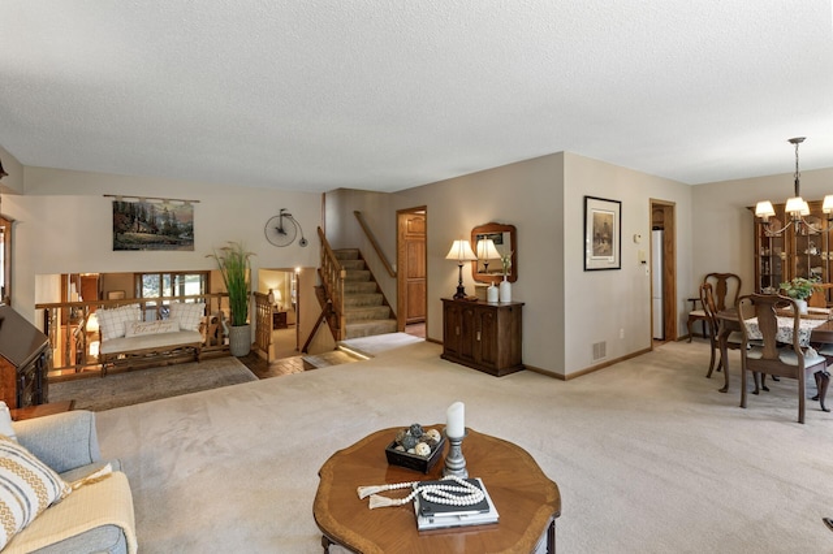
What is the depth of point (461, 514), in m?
1.303
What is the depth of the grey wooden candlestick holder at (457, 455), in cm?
155.7
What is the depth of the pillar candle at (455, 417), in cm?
153.7
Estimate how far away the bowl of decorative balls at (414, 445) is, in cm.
165.6
